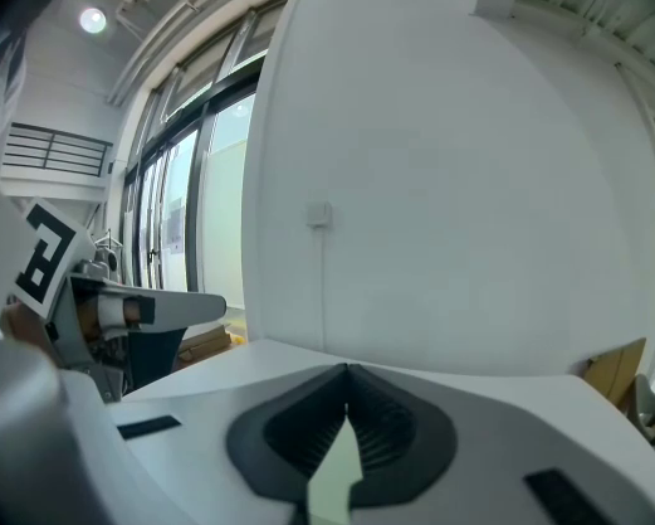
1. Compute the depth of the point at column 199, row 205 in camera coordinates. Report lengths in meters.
1.455 meters
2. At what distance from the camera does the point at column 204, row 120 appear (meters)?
1.375 meters
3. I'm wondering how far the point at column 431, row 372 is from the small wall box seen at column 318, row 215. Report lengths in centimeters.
66.5 centimeters
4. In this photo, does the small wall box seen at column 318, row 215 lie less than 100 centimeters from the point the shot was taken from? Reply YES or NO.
YES
